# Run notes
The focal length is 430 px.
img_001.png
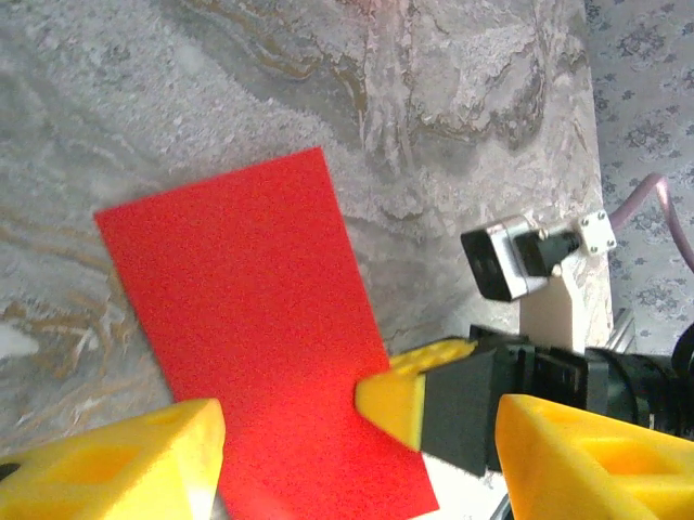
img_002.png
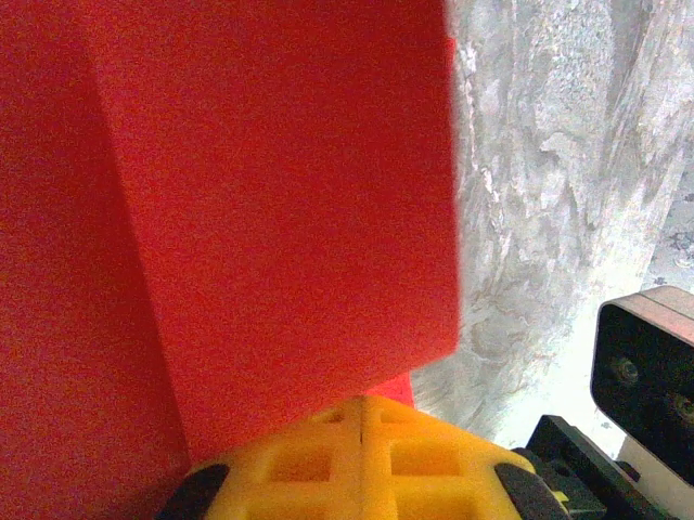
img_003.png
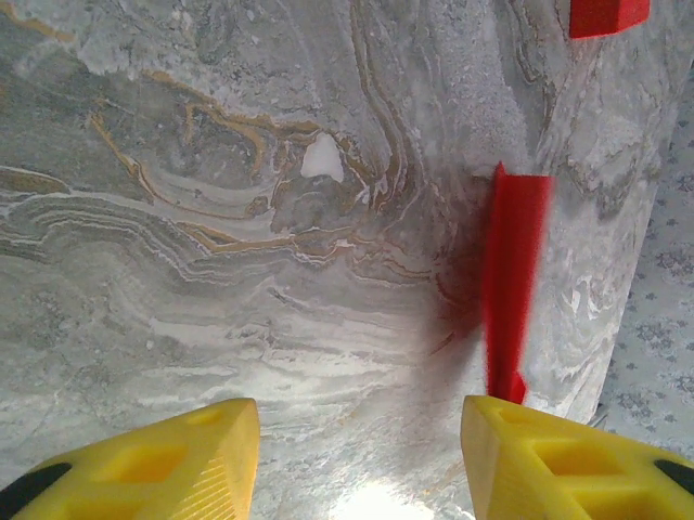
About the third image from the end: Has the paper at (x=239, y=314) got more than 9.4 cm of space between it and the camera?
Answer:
yes
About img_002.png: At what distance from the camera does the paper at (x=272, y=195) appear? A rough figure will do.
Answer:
5 cm
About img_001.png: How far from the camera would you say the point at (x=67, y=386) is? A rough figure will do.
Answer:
15 cm
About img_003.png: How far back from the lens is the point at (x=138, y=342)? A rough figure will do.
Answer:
13 cm
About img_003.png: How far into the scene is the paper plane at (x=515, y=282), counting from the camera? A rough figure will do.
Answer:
25 cm
